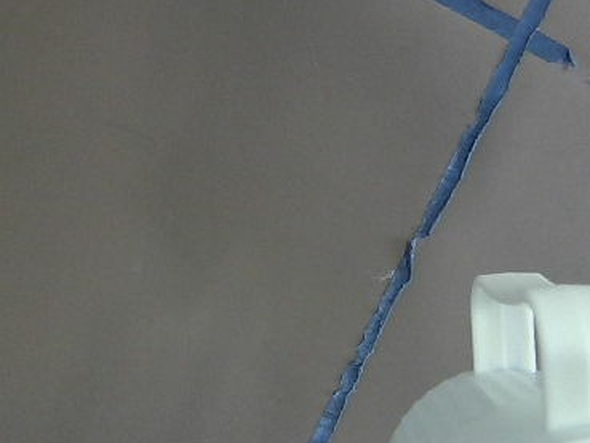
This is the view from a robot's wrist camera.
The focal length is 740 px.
What's the camera's distance to the surface at (374, 200)? Round it. About 34 cm
Checking: how far is the surface at (139, 375) from the surface at (183, 349)? Round it. About 2 cm
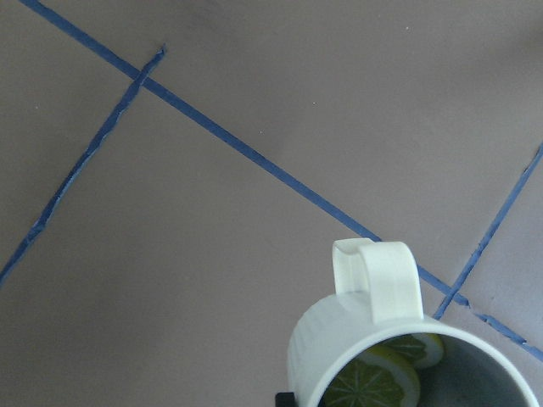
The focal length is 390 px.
What's the camera's distance to the surface at (158, 197)? Round it. About 38 cm
Checking: how far is the surface at (455, 71) from the surface at (414, 16)? Round it. About 7 cm
